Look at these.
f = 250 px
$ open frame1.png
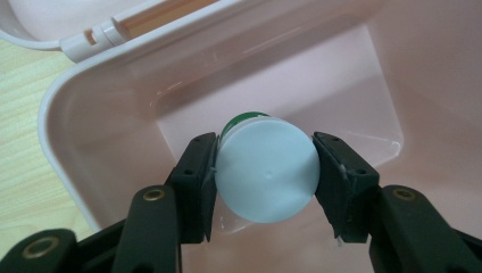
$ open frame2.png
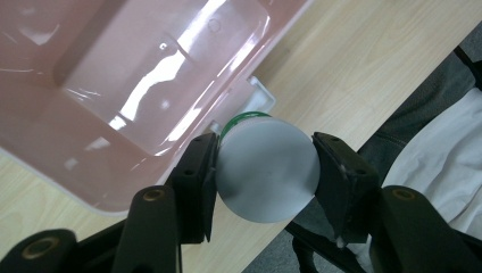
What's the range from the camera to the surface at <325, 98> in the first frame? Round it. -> around 0.22 m
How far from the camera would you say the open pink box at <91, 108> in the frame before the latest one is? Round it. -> around 0.11 m
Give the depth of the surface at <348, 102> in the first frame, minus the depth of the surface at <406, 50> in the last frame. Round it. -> -0.07 m
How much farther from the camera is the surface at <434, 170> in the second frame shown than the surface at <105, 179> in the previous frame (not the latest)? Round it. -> 0.25 m
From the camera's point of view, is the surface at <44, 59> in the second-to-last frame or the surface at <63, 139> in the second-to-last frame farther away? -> the surface at <44, 59> in the second-to-last frame
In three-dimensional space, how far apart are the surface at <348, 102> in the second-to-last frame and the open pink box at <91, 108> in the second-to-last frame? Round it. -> around 0.20 m
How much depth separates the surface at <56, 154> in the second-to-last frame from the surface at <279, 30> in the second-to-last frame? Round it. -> around 0.12 m
